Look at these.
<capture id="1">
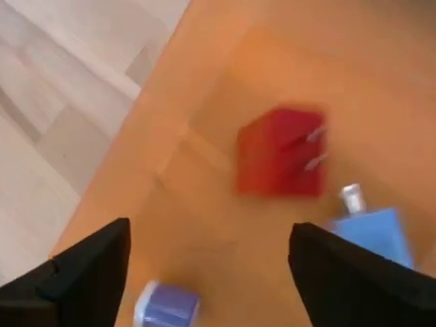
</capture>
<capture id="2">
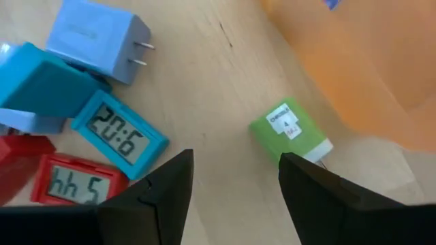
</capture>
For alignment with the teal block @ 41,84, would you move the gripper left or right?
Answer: left
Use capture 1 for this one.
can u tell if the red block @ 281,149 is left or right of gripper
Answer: right
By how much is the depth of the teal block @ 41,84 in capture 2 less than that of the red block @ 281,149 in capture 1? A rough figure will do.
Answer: 48 mm
